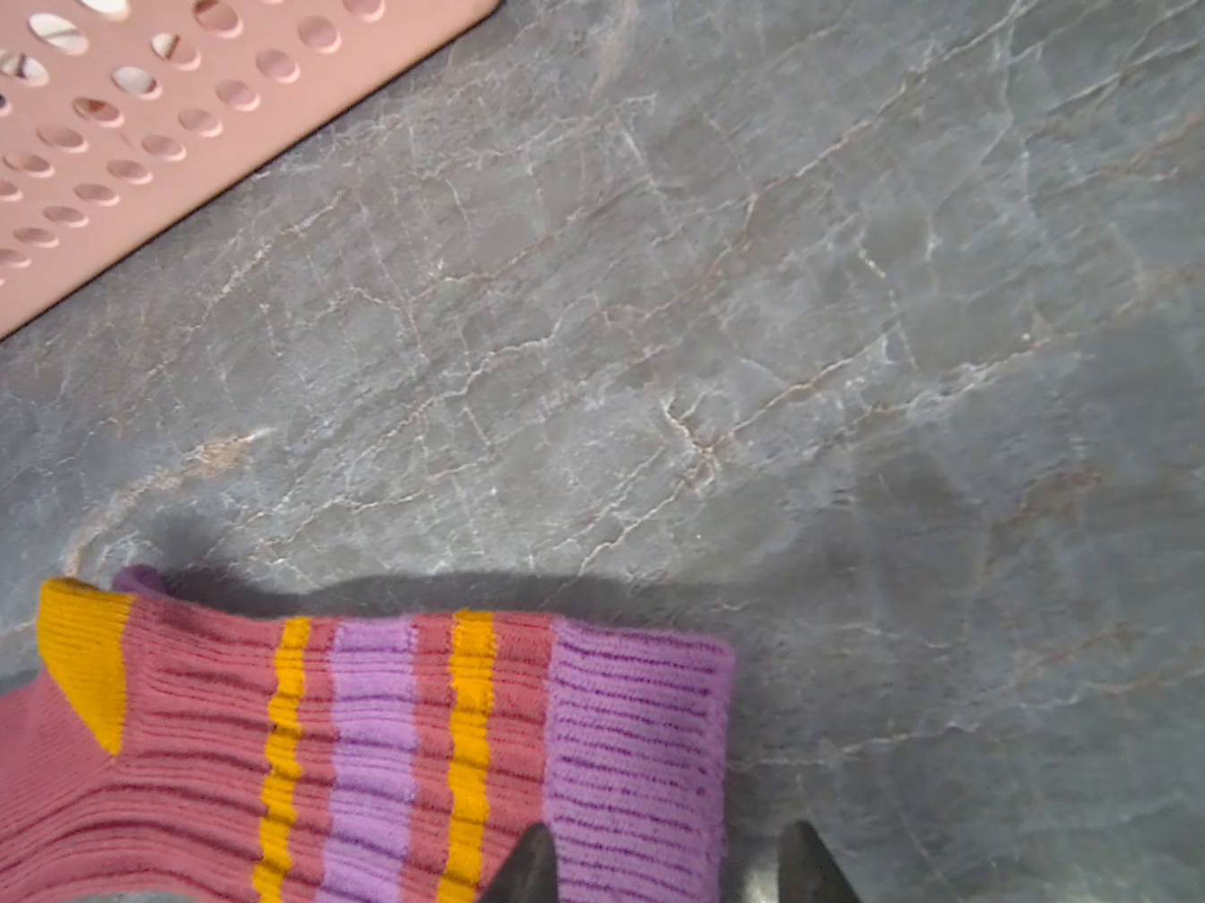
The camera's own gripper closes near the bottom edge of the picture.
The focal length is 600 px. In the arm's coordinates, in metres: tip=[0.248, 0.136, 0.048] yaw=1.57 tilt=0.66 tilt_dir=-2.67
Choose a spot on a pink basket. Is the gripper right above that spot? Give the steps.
Pink basket: at (12, 139)
Going straight down, the gripper lands at: (716, 798)
Gap right in the picture ≈ -0.177 m
Gap up in the picture ≈ 0.149 m
Picture right, in the arm's axes = (cos(yaw), sin(yaw)) = (cos(1.57), sin(1.57)) = (0.001, 1.000)
Picture up, in the arm's axes = (-sin(yaw), cos(yaw)) = (-1.000, 0.001)
Move = gap right × picture right + gap up × picture up = -0.177 × (0.001, 1.000) + 0.149 × (-1.000, 0.001) = (-0.149, -0.177) m
Target = tip + move = (0.248, 0.136) + (-0.149, -0.177) = (0.099, -0.041) m
Distance to move = √((-0.149)² + (-0.177)²) = 0.231 m
Lined up (within 0.02 m)? 0.231 ≥ 0.02, so no
